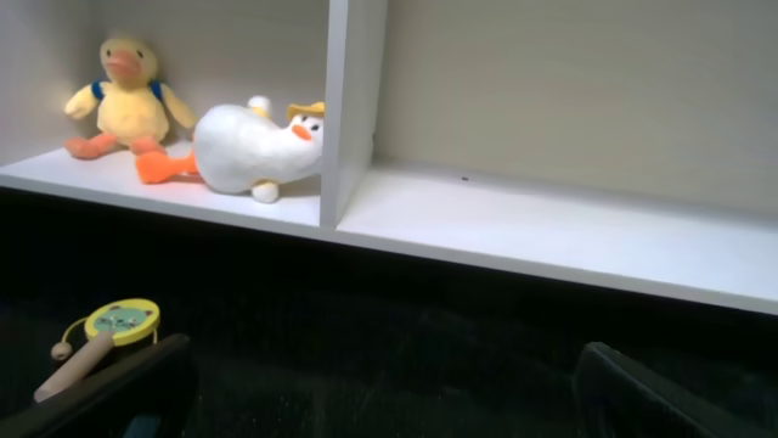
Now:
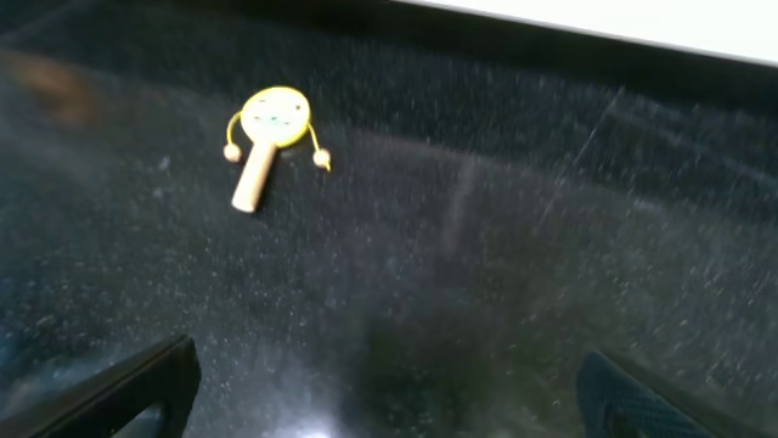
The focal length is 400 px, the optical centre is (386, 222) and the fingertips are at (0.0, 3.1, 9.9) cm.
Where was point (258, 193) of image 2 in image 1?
[73, 378]
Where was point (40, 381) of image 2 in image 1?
out of view
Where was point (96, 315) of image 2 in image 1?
out of view
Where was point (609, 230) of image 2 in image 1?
[423, 415]
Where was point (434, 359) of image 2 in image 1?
out of view
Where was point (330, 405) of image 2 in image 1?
out of view
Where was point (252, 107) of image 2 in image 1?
[101, 313]
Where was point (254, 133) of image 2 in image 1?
[94, 332]
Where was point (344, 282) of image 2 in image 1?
out of view
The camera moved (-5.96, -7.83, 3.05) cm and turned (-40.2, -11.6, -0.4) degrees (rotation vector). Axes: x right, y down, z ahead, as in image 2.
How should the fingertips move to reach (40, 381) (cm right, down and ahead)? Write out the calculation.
Same point in image 1: out of view, so can't triangulate
Depth ~ 23.8 cm
Right of the camera ~ -20.8 cm
Down from the camera ~ 9.5 cm
Offset = (right, down, depth) - fingertips = (-20.8, 9.5, 23.8) - (0.0, 3.1, 9.9) = (-20.8, 6.4, 13.9) cm
Between the fingers? no
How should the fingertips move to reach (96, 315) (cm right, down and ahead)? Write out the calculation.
Same point in image 1: out of view, so can't triangulate
Depth ~ 25.2 cm
Right of the camera ~ -18.5 cm
Down from the camera ~ 5.9 cm
Offset = (right, down, depth) - fingertips = (-18.5, 5.9, 25.2) - (0.0, 3.1, 9.9) = (-18.5, 2.8, 15.3) cm
Between the fingers? no
